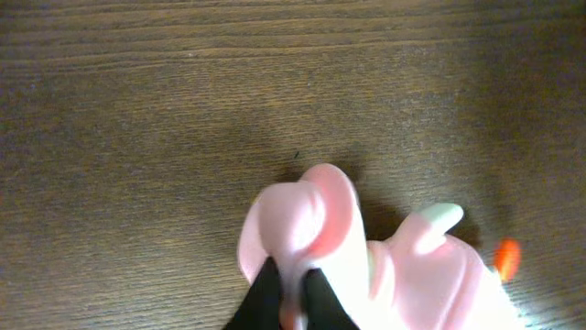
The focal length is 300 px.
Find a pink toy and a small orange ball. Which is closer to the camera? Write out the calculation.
Pink toy: at (414, 282), depth ≈ 11.1 cm
Small orange ball: at (507, 256), depth ≈ 14.7 cm
Comparison: 11.1 < 14.7
Answer: pink toy
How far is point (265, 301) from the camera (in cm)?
6.7
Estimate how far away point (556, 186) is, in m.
0.15
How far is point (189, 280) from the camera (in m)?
0.14
